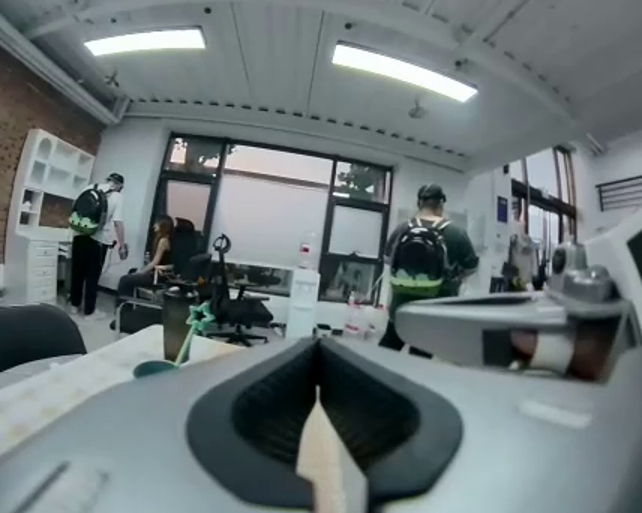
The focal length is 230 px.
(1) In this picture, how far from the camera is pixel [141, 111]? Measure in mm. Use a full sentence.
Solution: Looking through the camera, pixel [141, 111] is about 2349 mm away.
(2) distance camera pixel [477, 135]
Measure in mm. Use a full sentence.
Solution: Seen from the camera, pixel [477, 135] lies at a depth of 2434 mm.
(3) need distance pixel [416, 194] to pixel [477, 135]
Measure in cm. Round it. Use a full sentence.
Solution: The distance from pixel [416, 194] to pixel [477, 135] is 118 cm.
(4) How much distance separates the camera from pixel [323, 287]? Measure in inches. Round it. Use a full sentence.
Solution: From the viewpoint of this photo, pixel [323, 287] is 129 in away.
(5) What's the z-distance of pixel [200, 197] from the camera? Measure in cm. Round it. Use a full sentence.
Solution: The distance from the camera to pixel [200, 197] is 293 cm.
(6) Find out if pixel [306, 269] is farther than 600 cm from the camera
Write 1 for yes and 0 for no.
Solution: 0
